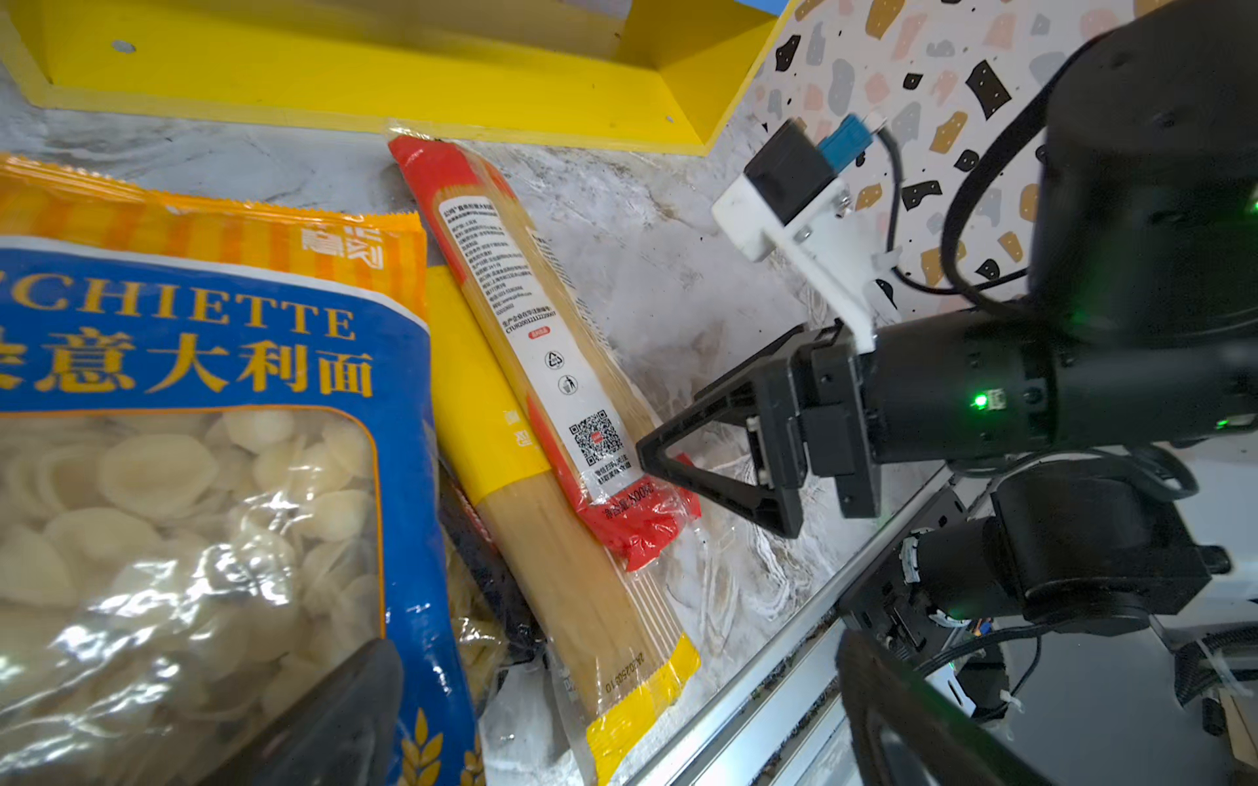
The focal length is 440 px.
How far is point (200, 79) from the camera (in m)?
0.269
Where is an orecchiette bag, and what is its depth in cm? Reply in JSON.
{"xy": [220, 536], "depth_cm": 11.6}
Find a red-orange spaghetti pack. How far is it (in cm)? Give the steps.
Pixel: (591, 416)
Endpoints: (449, 143), (660, 550)
Apparent size = √((660 − 449)² + (550 − 143)²) = 458 px
Real size ≈ 26.7 cm
Distance = focal length × real size / apparent size = 440 × 26.7 / 458 = 25.7 cm
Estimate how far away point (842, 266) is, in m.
0.180
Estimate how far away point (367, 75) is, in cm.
32.9
